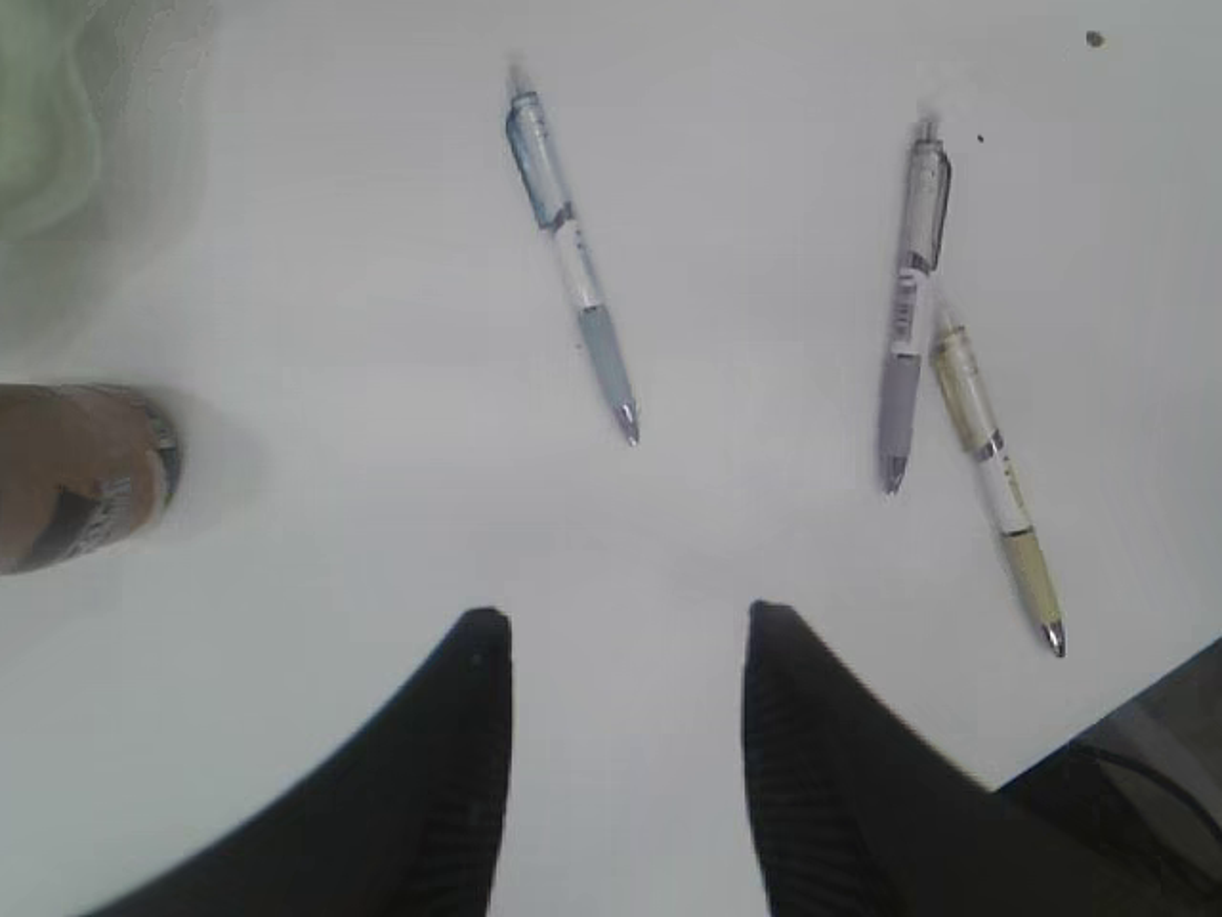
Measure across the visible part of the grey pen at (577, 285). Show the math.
Actual size: about 14.7 cm
Endpoints: (509, 75), (629, 442)
Size in pixels = sqrt((629 - 509)^2 + (442 - 75)^2) = 386 px
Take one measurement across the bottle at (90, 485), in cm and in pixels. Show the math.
Actual size: about 5.6 cm
Endpoints: (90, 386), (90, 551)
Size in pixels = 551 - 386 = 165 px
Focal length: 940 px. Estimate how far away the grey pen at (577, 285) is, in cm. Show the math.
Distance = focal length * actual size / size in pixels = 940 * 14.7 / 386 = 35.8 cm
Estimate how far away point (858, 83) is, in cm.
36.6
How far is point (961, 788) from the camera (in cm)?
7.9
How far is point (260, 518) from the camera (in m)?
0.357
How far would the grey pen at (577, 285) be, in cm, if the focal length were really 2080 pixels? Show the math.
Distance = focal length * actual size / size in pixels = 2080 * 14.7 / 386 = 79.2 cm
